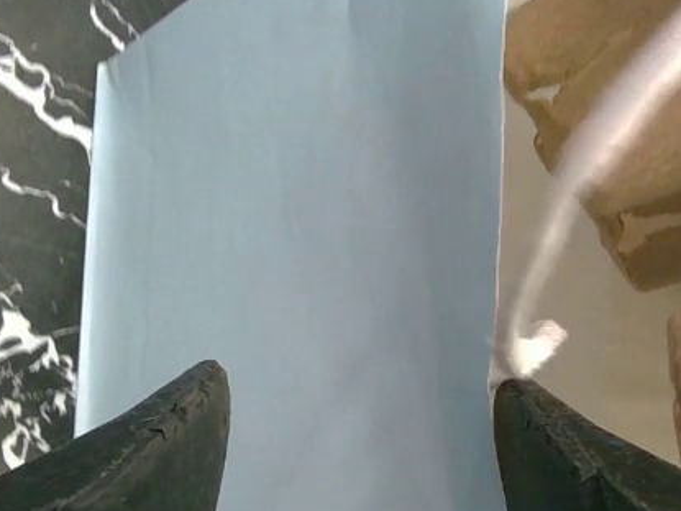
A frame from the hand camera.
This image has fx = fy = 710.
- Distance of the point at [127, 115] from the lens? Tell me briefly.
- Its depth is about 12.8 in.
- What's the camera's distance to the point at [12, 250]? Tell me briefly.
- 12.8 in, roughly.
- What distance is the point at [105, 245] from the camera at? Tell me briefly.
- Roughly 13.2 in.
